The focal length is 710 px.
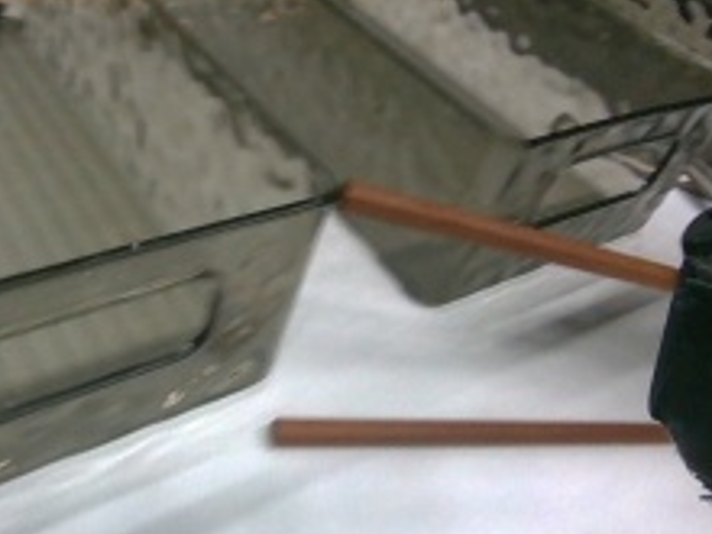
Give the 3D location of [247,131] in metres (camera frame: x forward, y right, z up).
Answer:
(0.211, -0.033, 0.041)

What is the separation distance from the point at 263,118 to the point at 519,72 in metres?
0.231

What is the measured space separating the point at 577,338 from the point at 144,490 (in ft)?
0.589

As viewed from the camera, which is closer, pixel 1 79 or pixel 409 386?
pixel 409 386

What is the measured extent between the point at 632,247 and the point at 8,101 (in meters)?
0.293

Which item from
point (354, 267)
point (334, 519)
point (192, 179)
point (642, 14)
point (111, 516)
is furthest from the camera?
point (642, 14)

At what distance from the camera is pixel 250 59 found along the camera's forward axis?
12.57 inches

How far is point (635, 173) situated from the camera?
0.325 meters

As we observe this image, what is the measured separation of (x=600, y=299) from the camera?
1.031 ft

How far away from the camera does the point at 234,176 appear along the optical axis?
222 millimetres

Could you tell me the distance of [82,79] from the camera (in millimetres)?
297

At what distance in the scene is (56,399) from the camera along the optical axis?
164 mm

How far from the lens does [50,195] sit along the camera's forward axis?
25.6 cm

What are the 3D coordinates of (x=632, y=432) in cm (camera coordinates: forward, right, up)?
(25.8, 9.3, -5.6)

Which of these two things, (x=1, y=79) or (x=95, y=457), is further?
(x=1, y=79)

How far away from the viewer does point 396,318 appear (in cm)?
26.8

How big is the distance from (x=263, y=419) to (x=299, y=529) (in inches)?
1.42

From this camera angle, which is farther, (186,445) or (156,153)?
(156,153)

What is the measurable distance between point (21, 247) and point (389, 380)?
5.40 inches

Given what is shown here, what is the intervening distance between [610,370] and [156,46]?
0.206 m

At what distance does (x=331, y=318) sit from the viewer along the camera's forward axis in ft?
0.846

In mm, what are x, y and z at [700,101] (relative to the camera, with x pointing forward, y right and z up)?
(294, 131, 64)

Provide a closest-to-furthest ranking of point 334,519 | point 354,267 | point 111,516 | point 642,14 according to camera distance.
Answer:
point 111,516 → point 334,519 → point 354,267 → point 642,14
